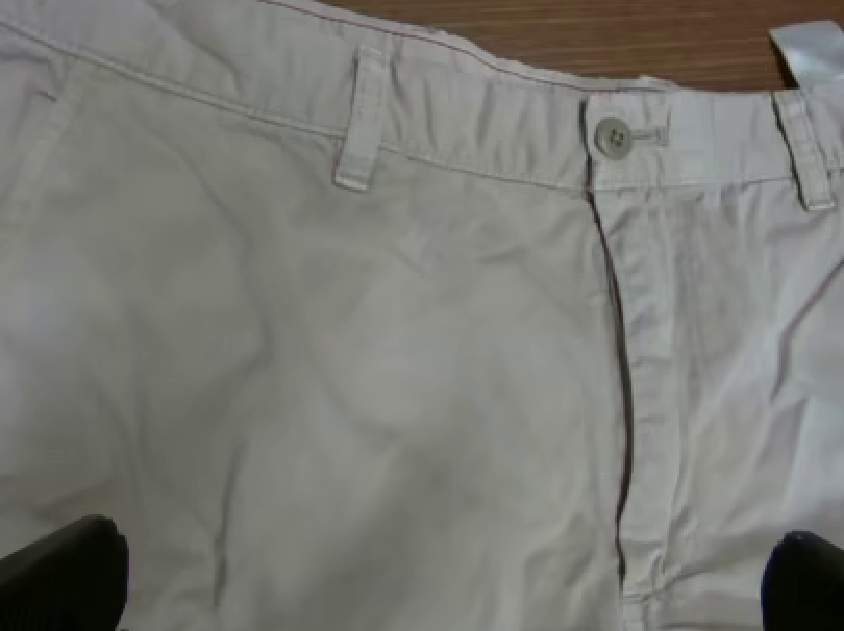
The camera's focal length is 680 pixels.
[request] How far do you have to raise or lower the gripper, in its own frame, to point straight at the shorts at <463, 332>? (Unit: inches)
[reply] down 1.8
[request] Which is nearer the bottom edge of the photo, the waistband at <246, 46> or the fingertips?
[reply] the fingertips
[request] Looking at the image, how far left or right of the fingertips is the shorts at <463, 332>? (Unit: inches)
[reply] right 0.2
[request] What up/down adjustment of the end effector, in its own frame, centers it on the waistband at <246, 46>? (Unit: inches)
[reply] up 2.0
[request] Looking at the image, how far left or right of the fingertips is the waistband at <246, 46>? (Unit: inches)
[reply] left 3.1
